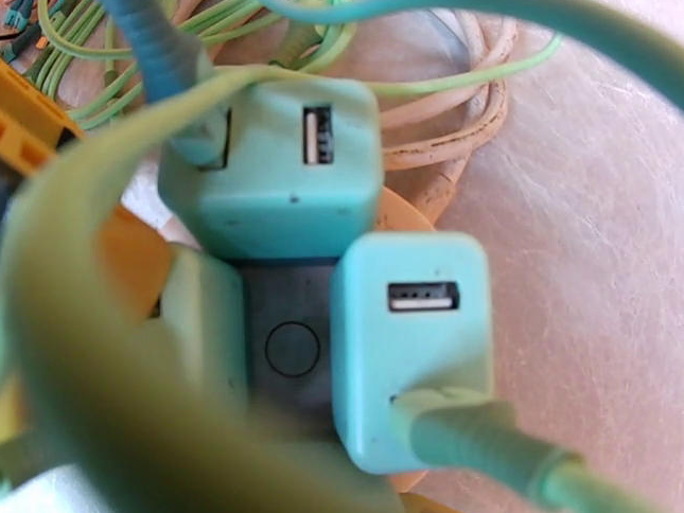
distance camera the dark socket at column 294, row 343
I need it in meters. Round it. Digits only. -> 0.11
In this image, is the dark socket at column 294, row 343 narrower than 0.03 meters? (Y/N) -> Y.
